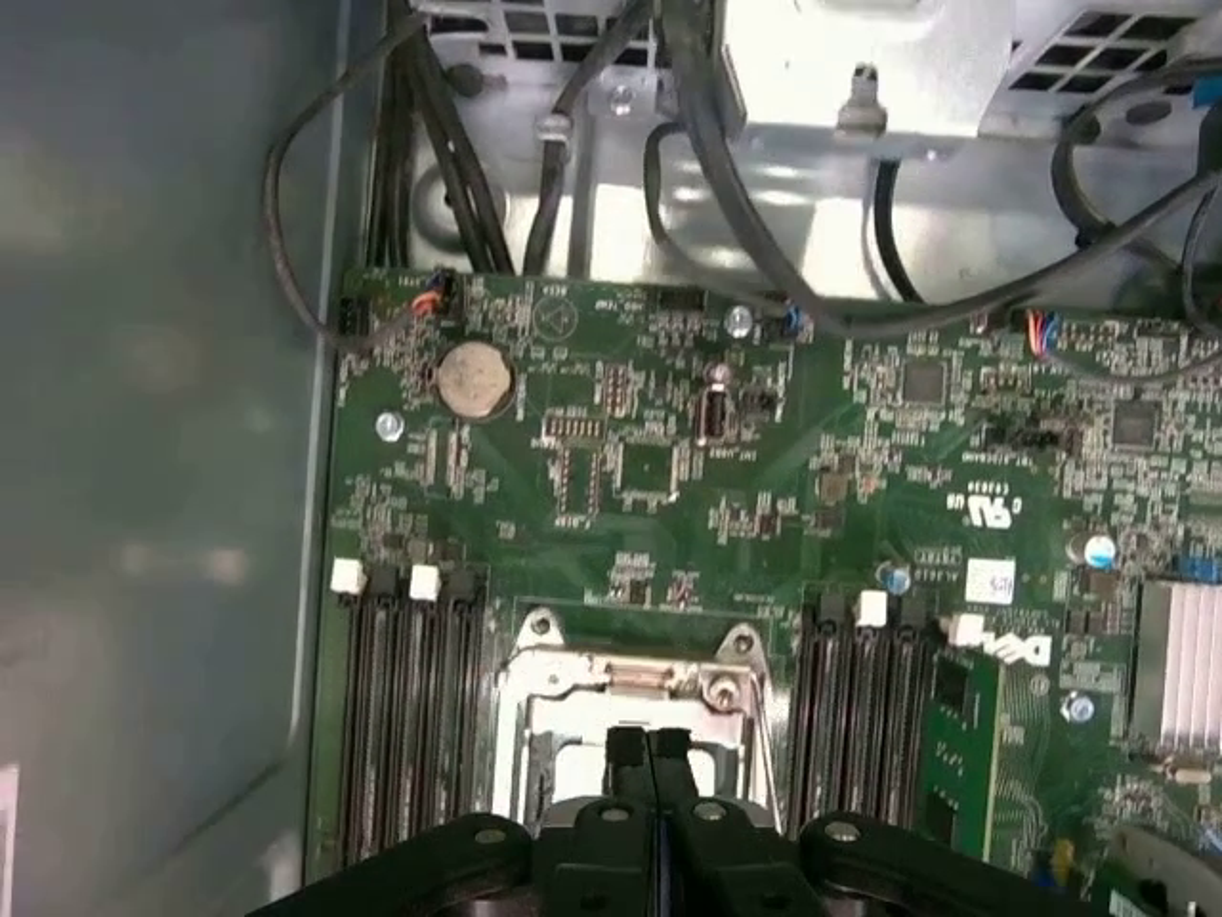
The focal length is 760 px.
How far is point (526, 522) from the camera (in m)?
0.210
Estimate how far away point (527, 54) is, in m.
0.210
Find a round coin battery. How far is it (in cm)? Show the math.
Position in the image: (474, 379)
Edge pixels: (447, 352), (501, 406)
Size in pixels = √((501 − 447)² + (406 − 352)²) = 76 px
True size ≈ 2.1 cm
Depth = focal length × true size / size in pixels = 760 × 2.1 / 76 = 21.0 cm
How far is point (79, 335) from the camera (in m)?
0.118
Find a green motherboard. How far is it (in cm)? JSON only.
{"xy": [650, 461], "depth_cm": 20.9}
